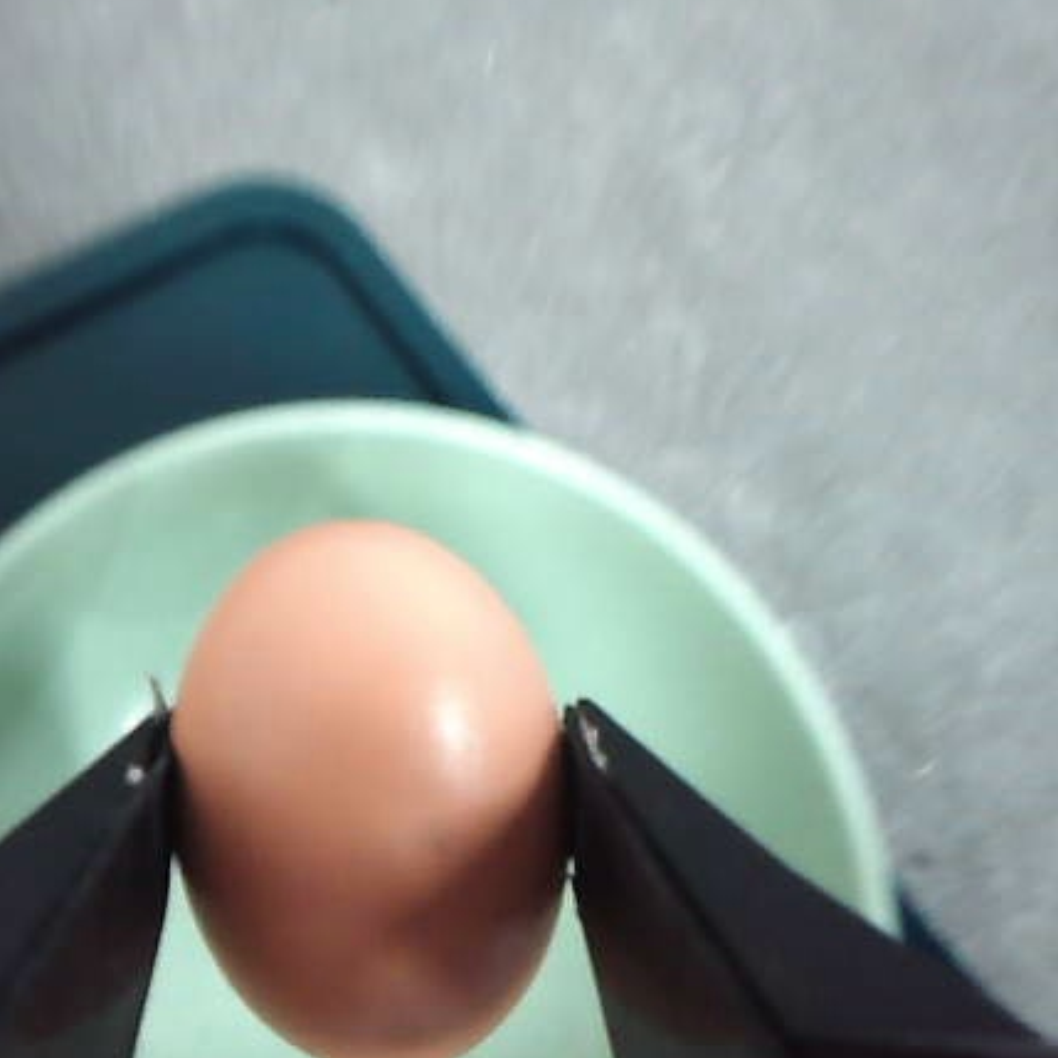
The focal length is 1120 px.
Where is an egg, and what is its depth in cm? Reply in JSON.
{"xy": [368, 837], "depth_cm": 10.1}
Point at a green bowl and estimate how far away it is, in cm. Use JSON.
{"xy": [13, 684], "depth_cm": 16.3}
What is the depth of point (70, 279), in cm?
23.8
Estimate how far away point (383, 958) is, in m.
0.10
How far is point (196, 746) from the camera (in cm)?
11.1
